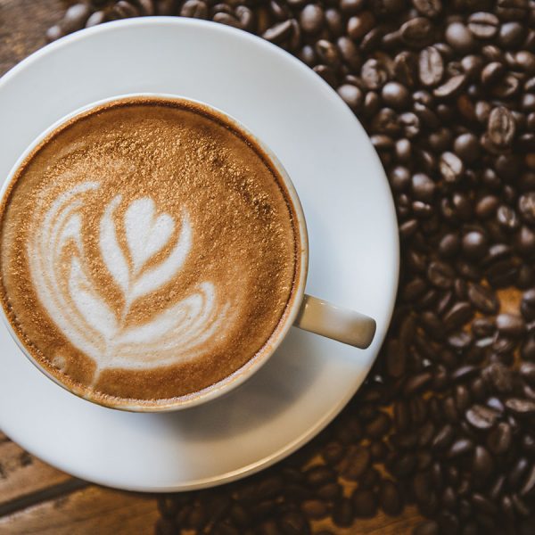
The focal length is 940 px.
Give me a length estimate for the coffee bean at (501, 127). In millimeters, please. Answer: 14 millimeters or so.
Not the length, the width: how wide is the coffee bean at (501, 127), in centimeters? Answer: That'd be about 0.9 centimeters.
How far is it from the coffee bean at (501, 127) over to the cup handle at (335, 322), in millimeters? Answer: I get 102 millimeters.
